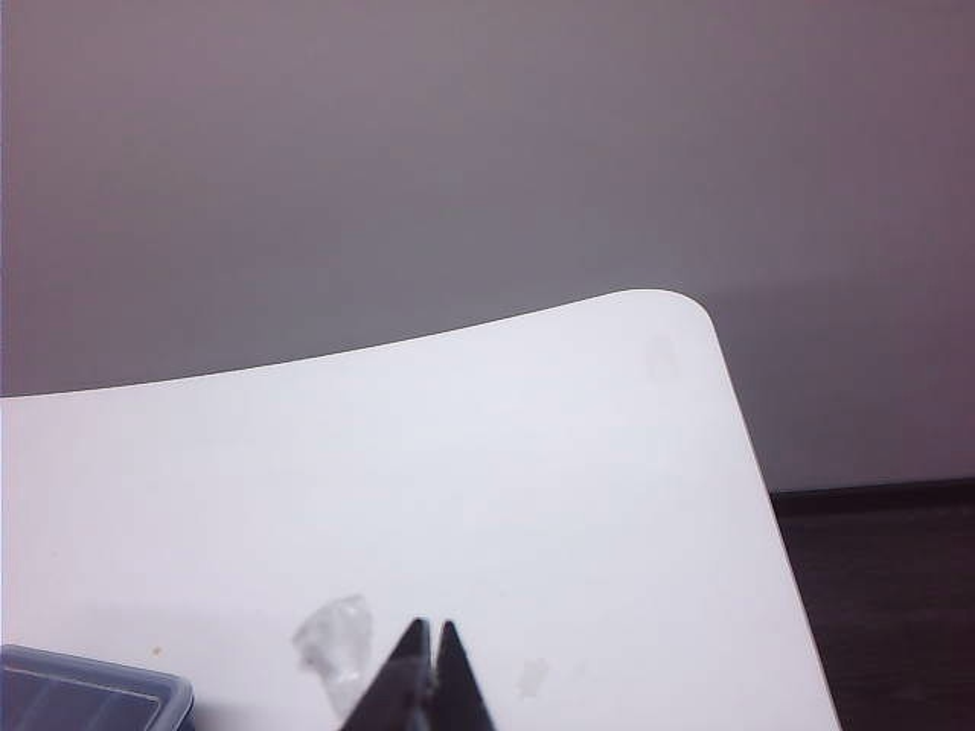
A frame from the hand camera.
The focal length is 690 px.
Up-down offset from the TCP line to the tray at 84,704, per the wrist camera? Don't guess: give 'null' if it isn't shown. 18.4 cm down.
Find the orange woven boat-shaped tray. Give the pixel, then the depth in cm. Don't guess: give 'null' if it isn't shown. null
